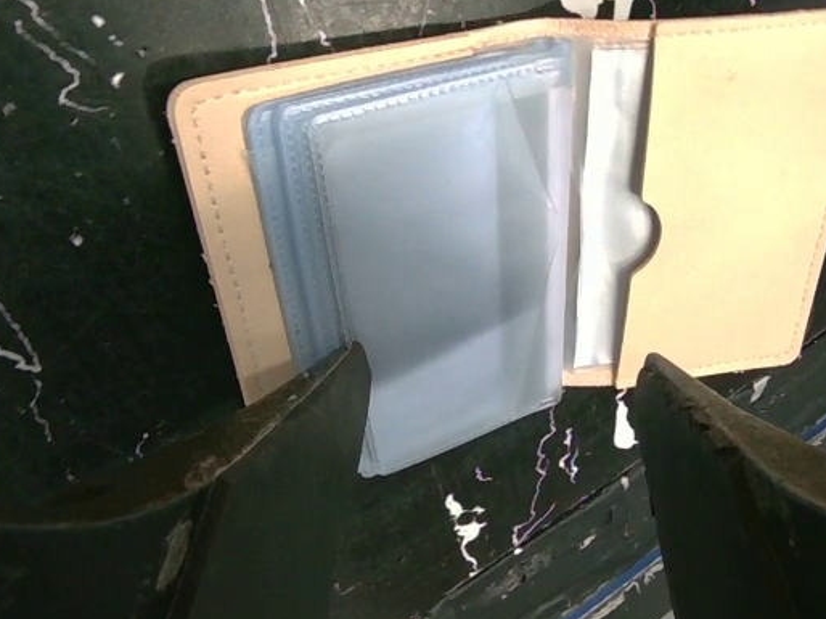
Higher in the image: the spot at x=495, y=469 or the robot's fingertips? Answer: the robot's fingertips
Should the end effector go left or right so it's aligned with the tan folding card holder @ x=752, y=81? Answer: right
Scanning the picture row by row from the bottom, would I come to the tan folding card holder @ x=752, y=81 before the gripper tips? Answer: no
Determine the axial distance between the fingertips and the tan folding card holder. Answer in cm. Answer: 4.9 cm
